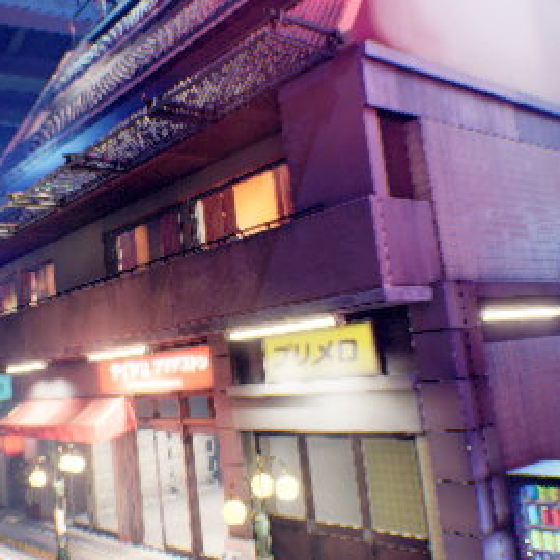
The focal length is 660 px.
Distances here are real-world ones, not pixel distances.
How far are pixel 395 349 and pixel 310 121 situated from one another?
3.15 meters

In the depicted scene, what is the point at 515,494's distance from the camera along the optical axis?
27.3 feet

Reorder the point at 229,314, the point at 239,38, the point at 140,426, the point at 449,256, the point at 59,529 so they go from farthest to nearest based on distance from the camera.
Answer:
1. the point at 140,426
2. the point at 239,38
3. the point at 59,529
4. the point at 229,314
5. the point at 449,256

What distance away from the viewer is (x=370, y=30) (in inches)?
331

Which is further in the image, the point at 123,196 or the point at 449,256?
the point at 123,196

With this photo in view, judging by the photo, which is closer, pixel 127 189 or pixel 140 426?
pixel 127 189

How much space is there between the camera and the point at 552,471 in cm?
824

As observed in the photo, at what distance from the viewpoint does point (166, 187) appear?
12952 millimetres

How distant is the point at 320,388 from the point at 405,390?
132cm

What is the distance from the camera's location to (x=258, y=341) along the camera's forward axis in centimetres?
1078

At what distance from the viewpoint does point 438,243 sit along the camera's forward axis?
864 cm

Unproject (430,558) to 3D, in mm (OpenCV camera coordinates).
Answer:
(1779, 3439, 8656)

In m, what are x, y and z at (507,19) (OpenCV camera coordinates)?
(3.46, -4.11, 11.12)

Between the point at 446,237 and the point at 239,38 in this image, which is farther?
the point at 239,38

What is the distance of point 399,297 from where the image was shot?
796cm

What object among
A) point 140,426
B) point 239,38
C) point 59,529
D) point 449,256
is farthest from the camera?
point 140,426

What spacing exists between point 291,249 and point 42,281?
10.8 metres

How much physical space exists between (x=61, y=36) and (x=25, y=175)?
72.7 ft

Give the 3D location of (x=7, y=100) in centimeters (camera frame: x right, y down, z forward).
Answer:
(-1958, -1290, 4483)

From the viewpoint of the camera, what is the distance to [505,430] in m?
8.95

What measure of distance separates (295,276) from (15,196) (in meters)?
6.90

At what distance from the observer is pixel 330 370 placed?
9.50m

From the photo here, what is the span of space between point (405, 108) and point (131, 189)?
624 centimetres
